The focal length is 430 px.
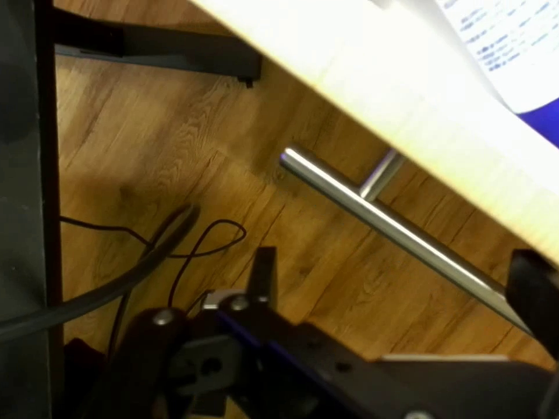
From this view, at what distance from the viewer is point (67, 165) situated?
973 mm

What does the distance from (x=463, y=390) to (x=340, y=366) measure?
0.03 metres

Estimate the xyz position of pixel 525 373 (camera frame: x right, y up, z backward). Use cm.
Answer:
(5.3, -3.6, -8.9)

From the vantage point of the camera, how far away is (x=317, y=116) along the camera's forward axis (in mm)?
882

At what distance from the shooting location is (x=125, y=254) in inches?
39.82

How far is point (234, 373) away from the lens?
11.8 cm

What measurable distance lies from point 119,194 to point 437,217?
2.301ft

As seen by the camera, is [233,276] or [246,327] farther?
[233,276]

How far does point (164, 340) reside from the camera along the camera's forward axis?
10.2 cm

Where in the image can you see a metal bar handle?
[421,241]

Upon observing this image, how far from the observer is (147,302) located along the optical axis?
1024 mm

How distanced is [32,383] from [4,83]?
16.0 centimetres

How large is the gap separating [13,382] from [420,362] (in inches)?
9.65

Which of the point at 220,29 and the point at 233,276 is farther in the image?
the point at 233,276

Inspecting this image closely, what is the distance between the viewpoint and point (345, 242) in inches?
37.25

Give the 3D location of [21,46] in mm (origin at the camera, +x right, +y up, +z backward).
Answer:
(-113, 72, -200)

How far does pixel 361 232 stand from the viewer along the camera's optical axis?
3.075 feet

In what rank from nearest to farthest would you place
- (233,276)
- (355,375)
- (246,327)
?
1. (355,375)
2. (246,327)
3. (233,276)
